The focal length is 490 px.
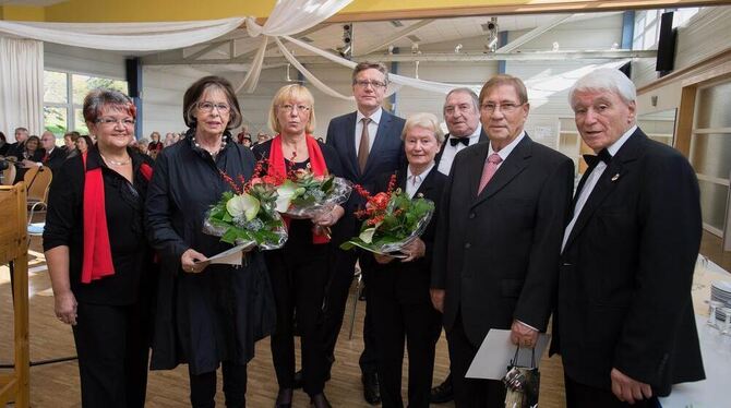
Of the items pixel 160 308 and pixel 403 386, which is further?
pixel 403 386

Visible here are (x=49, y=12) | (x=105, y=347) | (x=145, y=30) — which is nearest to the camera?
(x=105, y=347)

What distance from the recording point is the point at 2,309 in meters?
4.24

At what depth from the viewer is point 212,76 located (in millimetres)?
2107

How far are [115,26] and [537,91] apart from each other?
7.26 meters

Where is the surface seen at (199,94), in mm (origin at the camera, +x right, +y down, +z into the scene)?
(-694, -457, 2047)

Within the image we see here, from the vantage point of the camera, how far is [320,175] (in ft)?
7.84

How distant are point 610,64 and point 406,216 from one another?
37.4 feet

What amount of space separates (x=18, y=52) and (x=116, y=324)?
409 inches

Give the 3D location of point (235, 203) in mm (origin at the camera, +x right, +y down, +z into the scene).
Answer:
(-490, -2, 1847)

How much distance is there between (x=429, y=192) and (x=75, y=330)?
5.28ft

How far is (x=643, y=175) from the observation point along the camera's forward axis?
1390mm

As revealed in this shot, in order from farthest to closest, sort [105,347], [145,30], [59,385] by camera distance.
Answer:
[145,30]
[59,385]
[105,347]

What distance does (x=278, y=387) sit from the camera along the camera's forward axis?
3.00m

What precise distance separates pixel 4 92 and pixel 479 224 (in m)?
11.3

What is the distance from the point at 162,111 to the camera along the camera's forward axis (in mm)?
15969

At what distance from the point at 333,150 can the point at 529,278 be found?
51.7 inches

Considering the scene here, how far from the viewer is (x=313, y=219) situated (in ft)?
7.39

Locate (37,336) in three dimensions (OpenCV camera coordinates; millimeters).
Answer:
(-2504, 1012, 3750)

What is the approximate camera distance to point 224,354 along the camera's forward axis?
2.07 metres

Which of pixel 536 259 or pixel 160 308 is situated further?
pixel 160 308

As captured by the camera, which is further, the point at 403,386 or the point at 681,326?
the point at 403,386

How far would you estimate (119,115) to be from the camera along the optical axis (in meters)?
2.01
